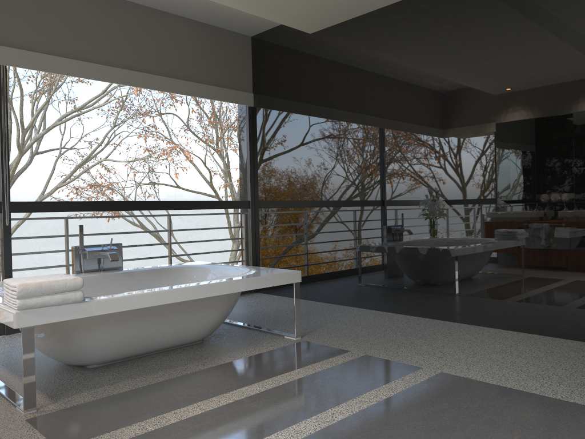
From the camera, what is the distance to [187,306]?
132 inches

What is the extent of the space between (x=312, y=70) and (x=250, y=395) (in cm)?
361

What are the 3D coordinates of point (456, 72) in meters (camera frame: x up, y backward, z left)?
(1.15, -4.11, -1.33)

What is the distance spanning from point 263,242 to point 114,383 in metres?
3.13

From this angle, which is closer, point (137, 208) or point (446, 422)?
point (446, 422)

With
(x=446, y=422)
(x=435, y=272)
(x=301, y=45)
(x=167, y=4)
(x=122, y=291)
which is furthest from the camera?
(x=301, y=45)

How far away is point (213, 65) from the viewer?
5.55 meters

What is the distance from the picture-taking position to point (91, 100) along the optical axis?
54.3 feet

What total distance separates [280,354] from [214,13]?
11.8ft

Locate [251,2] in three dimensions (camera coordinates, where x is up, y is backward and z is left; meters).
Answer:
(1.85, -4.43, 0.36)

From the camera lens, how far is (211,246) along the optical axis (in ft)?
24.3

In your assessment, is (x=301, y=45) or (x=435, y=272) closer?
(x=435, y=272)

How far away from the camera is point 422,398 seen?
99.5 inches

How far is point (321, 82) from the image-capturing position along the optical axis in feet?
16.9

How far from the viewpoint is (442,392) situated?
2.61m

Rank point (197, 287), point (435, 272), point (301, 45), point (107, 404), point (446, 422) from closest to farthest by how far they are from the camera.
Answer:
1. point (446, 422)
2. point (107, 404)
3. point (197, 287)
4. point (435, 272)
5. point (301, 45)

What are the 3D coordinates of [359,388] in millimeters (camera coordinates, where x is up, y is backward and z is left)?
(-924, -2693, -357)

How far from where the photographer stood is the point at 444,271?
166 inches

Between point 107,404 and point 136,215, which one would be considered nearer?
point 107,404

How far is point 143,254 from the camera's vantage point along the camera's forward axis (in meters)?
6.41

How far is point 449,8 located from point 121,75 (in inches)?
118

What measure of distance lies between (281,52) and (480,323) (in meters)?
3.46

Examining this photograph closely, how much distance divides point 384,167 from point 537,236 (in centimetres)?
146
